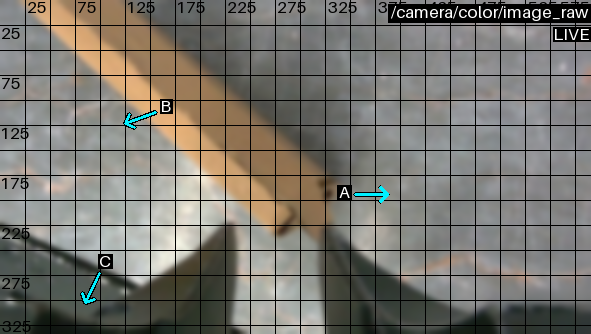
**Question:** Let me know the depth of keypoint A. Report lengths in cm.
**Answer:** 30.2 cm

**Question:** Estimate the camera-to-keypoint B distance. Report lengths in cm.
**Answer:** 32.5 cm

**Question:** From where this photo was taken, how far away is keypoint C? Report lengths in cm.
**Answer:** 32.2 cm

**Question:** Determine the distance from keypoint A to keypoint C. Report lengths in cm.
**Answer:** 25.5 cm

